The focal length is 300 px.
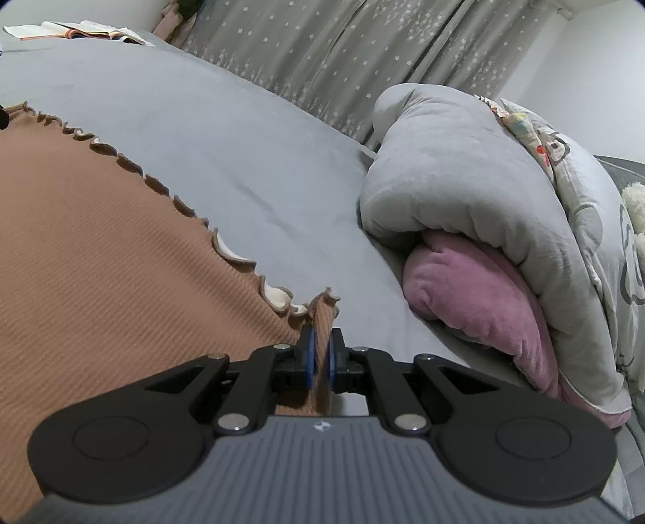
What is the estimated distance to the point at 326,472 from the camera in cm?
4.2

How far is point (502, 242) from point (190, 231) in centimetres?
24.6

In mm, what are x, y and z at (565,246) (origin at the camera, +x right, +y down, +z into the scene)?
(221, -16, 210)

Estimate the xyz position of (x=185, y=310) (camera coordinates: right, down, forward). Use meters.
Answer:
(-0.055, 0.019, 0.109)

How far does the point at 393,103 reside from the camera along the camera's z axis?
1.829 feet

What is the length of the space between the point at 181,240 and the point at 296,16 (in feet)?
7.39

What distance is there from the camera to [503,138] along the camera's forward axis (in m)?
0.31

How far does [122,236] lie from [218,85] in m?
0.70

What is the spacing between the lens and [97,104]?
9.10 inches

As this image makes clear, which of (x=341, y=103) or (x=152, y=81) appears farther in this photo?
(x=341, y=103)

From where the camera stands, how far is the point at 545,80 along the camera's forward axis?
139.5cm

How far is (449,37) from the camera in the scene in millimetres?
1515

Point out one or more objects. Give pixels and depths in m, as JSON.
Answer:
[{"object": "gray quilt", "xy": [463, 181], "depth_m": 0.255}, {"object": "pink blanket", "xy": [463, 290], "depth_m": 0.235}]

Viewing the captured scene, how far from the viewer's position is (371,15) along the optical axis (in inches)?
59.81

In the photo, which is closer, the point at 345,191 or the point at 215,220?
the point at 215,220

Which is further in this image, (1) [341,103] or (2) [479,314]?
(1) [341,103]

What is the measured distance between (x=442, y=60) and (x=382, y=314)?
2120 millimetres

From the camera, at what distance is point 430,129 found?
33.8 cm
